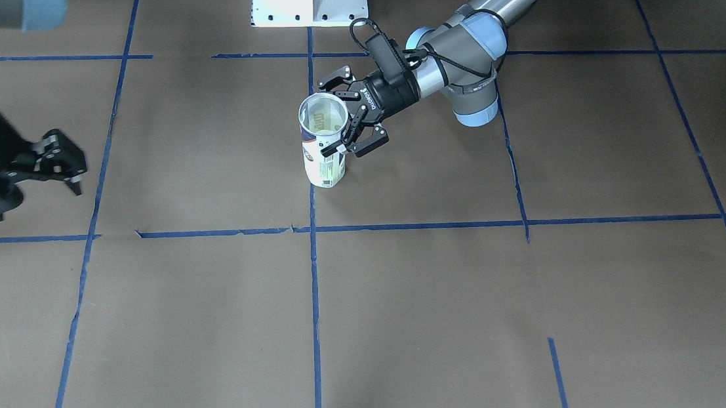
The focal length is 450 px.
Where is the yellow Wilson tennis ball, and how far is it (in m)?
(320, 119), 0.759 m
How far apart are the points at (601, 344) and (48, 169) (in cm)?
87.2
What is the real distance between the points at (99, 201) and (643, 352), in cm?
100.1
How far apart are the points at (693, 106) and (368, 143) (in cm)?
78.9
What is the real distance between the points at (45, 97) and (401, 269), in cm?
79.1
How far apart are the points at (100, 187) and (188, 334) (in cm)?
32.6
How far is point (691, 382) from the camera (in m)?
0.754
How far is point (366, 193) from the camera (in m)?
0.869
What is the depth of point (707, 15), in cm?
111.0
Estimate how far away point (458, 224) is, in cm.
84.9
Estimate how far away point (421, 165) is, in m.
0.897
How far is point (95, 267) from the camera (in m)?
0.787
